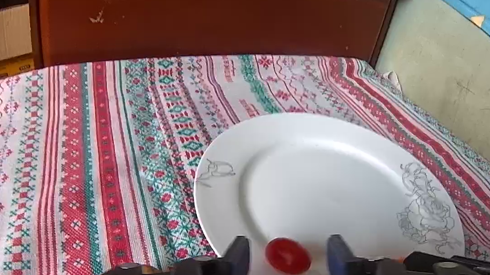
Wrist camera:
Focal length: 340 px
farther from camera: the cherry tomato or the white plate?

white plate

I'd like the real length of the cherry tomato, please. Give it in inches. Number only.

1

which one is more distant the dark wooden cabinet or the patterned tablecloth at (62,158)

dark wooden cabinet

